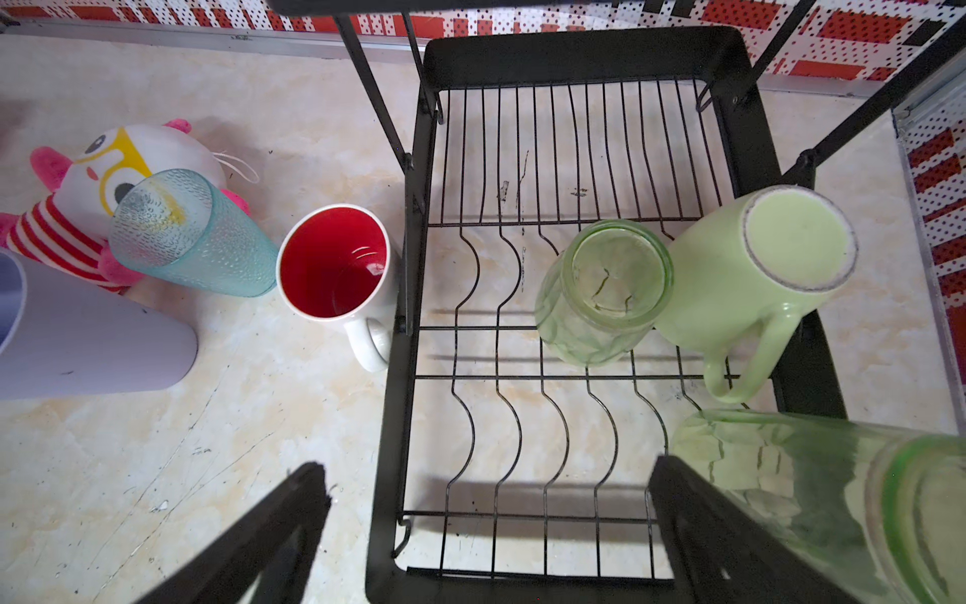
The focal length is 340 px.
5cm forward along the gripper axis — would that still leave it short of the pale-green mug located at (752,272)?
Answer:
Yes.
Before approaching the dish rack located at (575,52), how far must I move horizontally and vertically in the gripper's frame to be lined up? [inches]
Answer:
The gripper should go 3.1in right and 5.4in up.
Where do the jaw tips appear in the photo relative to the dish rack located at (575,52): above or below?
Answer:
In the photo, the jaw tips are below the dish rack located at (575,52).
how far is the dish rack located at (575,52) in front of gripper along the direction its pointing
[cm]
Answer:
Around 31.6cm forward.
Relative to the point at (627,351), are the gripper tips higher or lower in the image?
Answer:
The gripper tips are lower in the image.
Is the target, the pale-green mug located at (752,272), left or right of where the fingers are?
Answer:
Looks like right.
